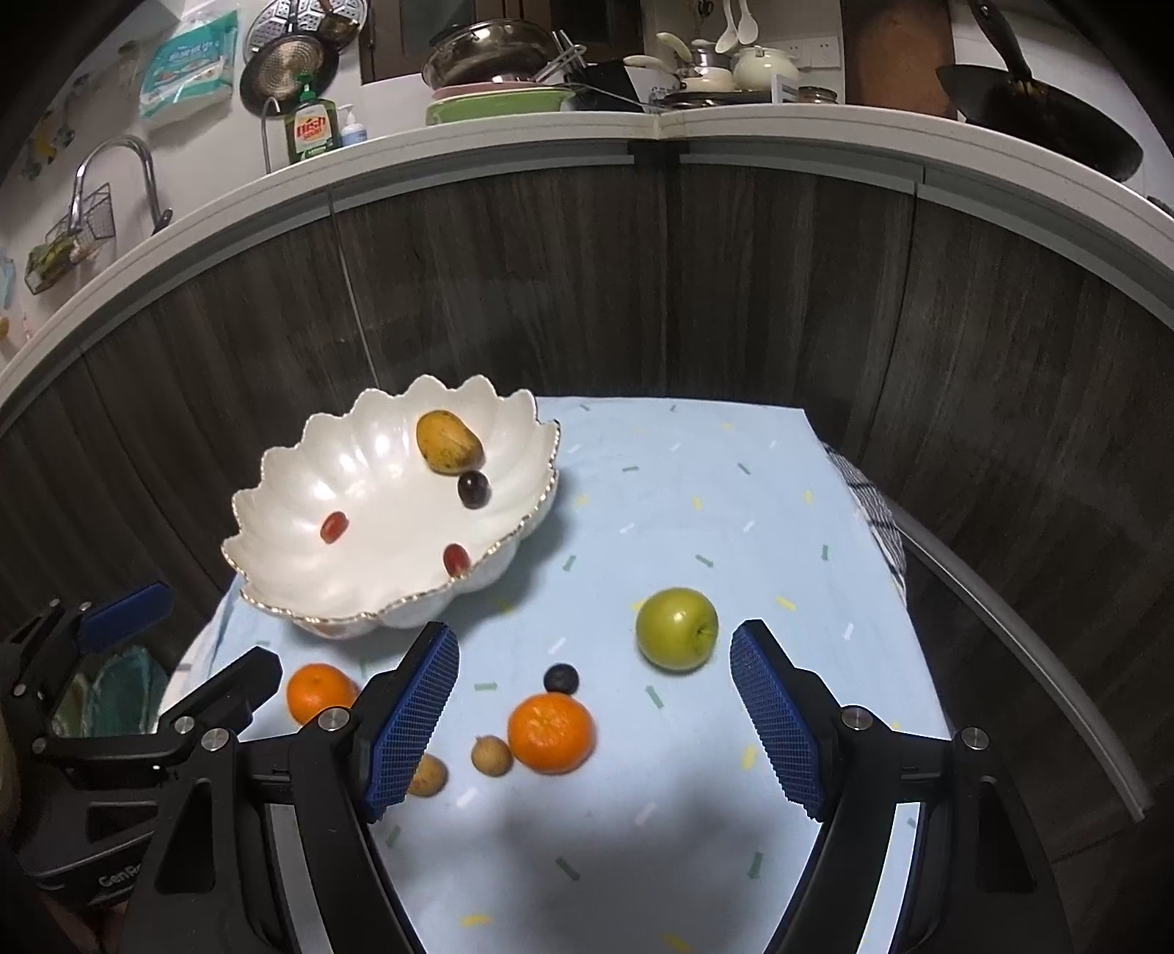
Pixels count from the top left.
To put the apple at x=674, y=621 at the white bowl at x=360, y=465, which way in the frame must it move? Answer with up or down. up
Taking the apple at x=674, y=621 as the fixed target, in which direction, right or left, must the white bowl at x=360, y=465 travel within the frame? right
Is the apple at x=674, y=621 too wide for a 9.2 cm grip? No
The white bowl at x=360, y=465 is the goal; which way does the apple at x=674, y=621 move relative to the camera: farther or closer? farther
